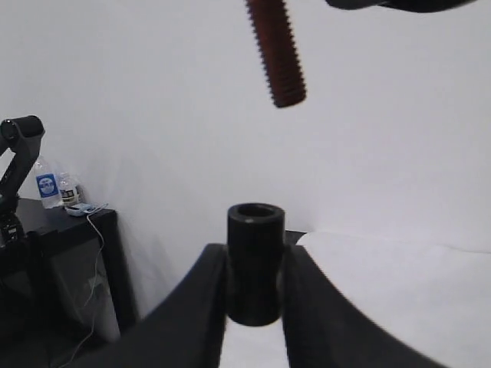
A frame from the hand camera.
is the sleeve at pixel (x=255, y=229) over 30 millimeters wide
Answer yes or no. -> no
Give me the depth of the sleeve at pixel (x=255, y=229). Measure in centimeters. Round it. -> 11 centimeters
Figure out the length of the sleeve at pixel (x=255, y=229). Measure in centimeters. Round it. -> 3 centimeters
